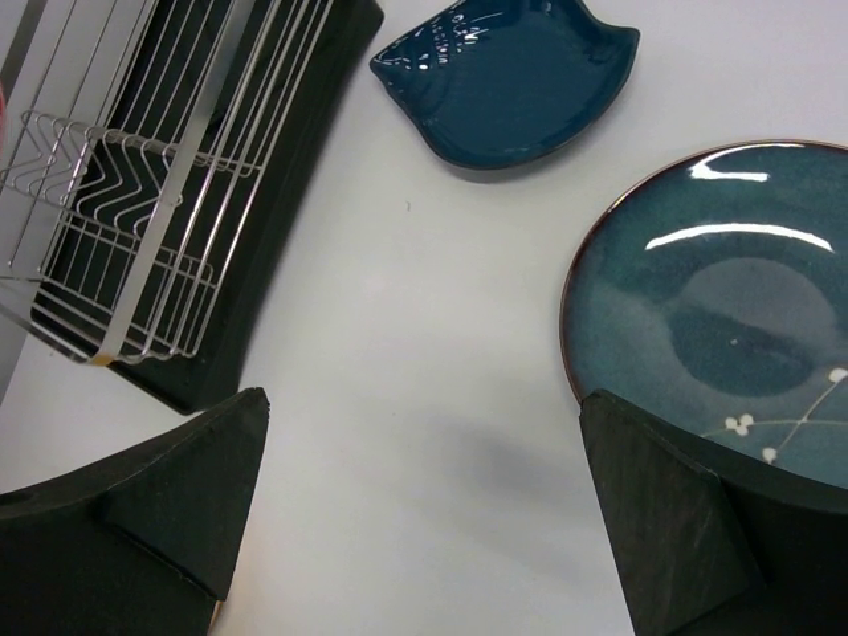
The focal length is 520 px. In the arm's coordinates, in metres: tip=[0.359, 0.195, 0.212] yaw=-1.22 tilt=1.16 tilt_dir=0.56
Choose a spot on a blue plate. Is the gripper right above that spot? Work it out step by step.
Blue plate: pixel (498, 80)
Where the gripper would land: (576, 432)
Error right in the picture ≈ -0.032 m
Error up in the picture ≈ 0.265 m
Picture right, in the arm's axes = (cos(yaw), sin(yaw)) = (cos(-1.22), sin(-1.22)) = (0.344, -0.939)
Picture up, in the arm's axes = (-sin(yaw), cos(yaw)) = (0.939, 0.344)
Move = error right · picture right + error up · picture up = -0.032 · (0.344, -0.939) + 0.265 · (0.939, 0.344) = (0.238, 0.121) m
New position = tip + move = (0.359, 0.195) + (0.238, 0.121) = (0.597, 0.316) m
Distance to move = √(0.238² + 0.121²) = 0.267 m
Lined up (within 0.02 m)? 0.267 ≥ 0.02, so no
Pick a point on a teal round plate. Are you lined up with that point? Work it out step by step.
Teal round plate: pixel (705, 298)
Where the gripper would land: (576, 432)
Error right in the picture ≈ 0.086 m
Error up in the picture ≈ 0.077 m
Picture right, in the arm's axes = (cos(yaw), sin(yaw)) = (cos(-1.22), sin(-1.22)) = (0.344, -0.939)
Picture up, in the arm's axes = (-sin(yaw), cos(yaw)) = (0.939, 0.344)
Move = error right · picture right + error up · picture up = 0.086 · (0.344, -0.939) + 0.077 · (0.939, 0.344) = (0.102, -0.054) m
New position = tip + move = (0.359, 0.195) + (0.102, -0.054) = (0.461, 0.141) m
Distance to move = √(0.102² + (-0.054)²) = 0.115 m
Lined up (within 0.02 m)? 0.115 ≥ 0.02, so no
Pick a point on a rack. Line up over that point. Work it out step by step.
Rack: pixel (139, 285)
Where the gripper would land: (576, 432)
Error right in the picture ≈ -0.266 m
Error up in the picture ≈ 0.103 m
Picture right, in the arm's axes = (cos(yaw), sin(yaw)) = (cos(-1.22), sin(-1.22)) = (0.344, -0.939)
Picture up, in the arm's axes = (-sin(yaw), cos(yaw)) = (0.939, 0.344)
Move = error right · picture right + error up · picture up = -0.266 · (0.344, -0.939) + 0.103 · (0.939, 0.344) = (0.005, 0.285) m
New position = tip + move = (0.359, 0.195) + (0.005, 0.285) = (0.364, 0.480) m
Distance to move = √(0.005² + 0.285²) = 0.285 m
Already lined up (within 0.02 m)? 0.285 ≥ 0.02, so no
